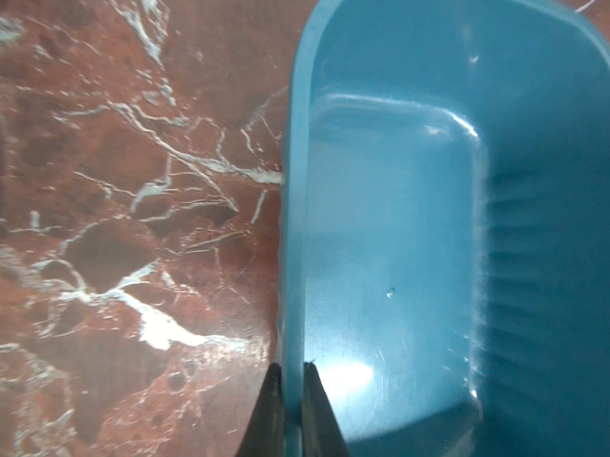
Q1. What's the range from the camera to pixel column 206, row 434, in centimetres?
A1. About 16.8 cm

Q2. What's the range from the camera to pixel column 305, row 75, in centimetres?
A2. About 7.3 cm

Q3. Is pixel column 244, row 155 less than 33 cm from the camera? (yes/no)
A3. Yes

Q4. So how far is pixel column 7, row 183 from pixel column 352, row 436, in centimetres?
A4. About 24.4 cm

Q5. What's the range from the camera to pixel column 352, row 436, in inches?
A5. About 6.3 in

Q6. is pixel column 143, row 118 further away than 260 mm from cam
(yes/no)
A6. No

